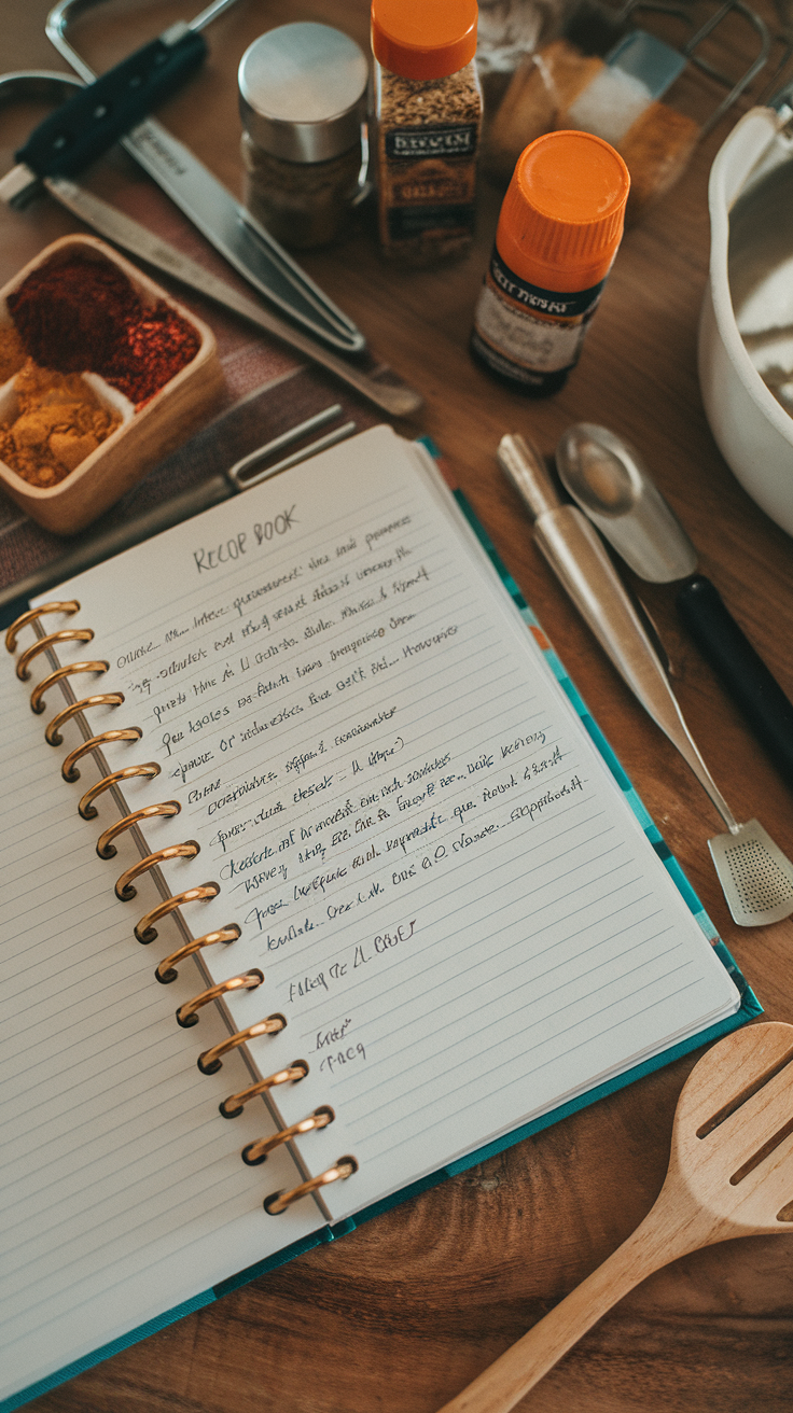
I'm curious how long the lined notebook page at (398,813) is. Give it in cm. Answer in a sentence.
The true length of the lined notebook page at (398,813), not its pixel size, is 21.1 cm.
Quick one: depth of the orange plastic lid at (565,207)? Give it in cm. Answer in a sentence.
The scene depth at the orange plastic lid at (565,207) is 29.1 cm.
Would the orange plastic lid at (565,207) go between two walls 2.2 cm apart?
nope
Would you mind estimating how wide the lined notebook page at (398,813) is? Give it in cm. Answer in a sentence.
The real width of the lined notebook page at (398,813) is roughly 12.9 cm.
